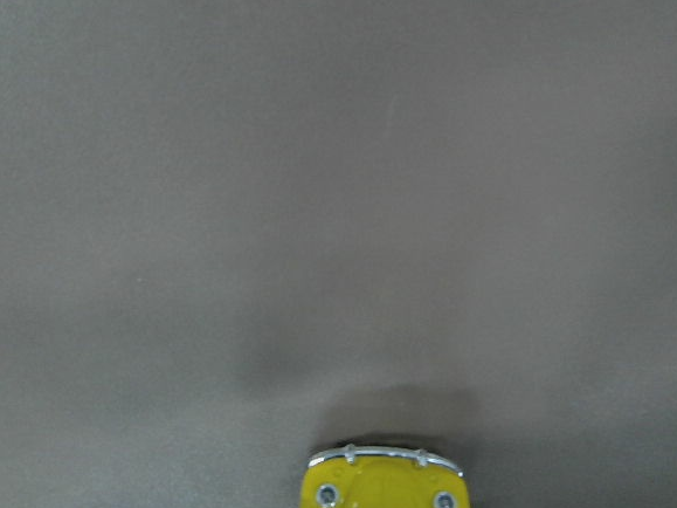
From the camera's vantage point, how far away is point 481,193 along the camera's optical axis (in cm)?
13.1

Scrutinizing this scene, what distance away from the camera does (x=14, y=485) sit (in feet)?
0.553

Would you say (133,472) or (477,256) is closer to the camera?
(477,256)

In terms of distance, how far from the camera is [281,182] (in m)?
0.130

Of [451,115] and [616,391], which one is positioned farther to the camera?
[616,391]

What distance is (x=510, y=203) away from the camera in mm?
132

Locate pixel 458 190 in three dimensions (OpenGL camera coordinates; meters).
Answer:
(0.029, 0.015, -0.131)

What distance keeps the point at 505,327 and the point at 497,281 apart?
14 millimetres

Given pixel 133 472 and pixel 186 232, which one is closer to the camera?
pixel 186 232

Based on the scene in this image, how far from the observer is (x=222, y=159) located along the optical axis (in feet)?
0.421

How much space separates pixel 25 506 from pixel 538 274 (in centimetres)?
17.2

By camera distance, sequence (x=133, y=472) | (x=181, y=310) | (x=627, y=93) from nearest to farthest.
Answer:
(x=627, y=93)
(x=181, y=310)
(x=133, y=472)

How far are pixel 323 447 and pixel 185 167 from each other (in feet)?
0.297

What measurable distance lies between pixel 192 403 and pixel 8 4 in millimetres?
109

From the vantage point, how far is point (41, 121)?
0.125m

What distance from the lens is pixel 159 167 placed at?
12.9 cm

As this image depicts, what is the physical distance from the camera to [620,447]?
0.161 m

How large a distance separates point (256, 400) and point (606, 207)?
106mm

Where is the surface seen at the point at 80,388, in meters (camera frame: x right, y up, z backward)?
(-0.073, -0.038, -0.154)

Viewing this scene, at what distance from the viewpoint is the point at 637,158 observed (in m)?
0.128

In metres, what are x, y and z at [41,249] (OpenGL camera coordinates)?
(-0.075, 0.001, -0.137)

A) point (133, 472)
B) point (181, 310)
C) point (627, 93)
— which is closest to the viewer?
point (627, 93)

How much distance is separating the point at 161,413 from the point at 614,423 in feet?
0.430
